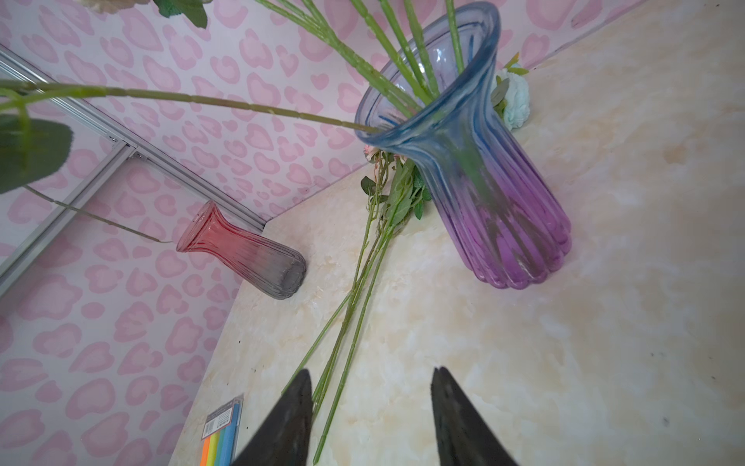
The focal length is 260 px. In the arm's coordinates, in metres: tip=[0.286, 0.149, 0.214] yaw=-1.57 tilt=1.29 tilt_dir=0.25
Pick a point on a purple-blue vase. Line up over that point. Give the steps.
Purple-blue vase: pixel (508, 225)
Going straight down, the gripper lands at: (529, 436)
Offset right in the picture ≈ 0.056 m (measured parallel to the ground, though from here the point appears left of the landing spot)
Offset up in the picture ≈ 0.121 m
Picture right, in the arm's axes = (cos(yaw), sin(yaw)) = (cos(-1.57), sin(-1.57)) = (0.001, -1.000)
Picture up, in the arm's axes = (-sin(yaw), cos(yaw)) = (1.000, 0.001)
Move = offset right × picture right + offset up × picture up = 0.056 × (0.001, -1.000) + 0.121 × (1.000, 0.001) = (0.121, -0.056) m
New position = tip + move = (0.286, 0.149) + (0.121, -0.056) = (0.407, 0.093) m
Distance to move = √(0.121² + (-0.056)²) = 0.133 m
Lined up before the move (within 0.02 m)? 0.133 ≥ 0.02, so no
